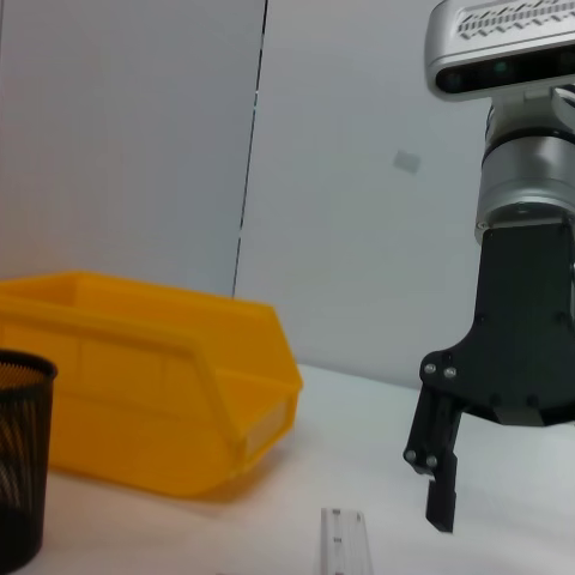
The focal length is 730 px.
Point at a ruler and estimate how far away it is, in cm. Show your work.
Position in the image: (350, 546)
Endpoints: (320, 541), (368, 541)
Span in the image = 368 − 320 = 48 px
Real span ≈ 3.1 cm
Distance = focal length × real span / span in the image = 730 × 3.1 / 48 = 47.1 cm
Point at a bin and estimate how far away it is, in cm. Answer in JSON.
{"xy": [128, 395], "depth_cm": 49.0}
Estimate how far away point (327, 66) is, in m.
0.860
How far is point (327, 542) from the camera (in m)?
0.465
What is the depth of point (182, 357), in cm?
47.3
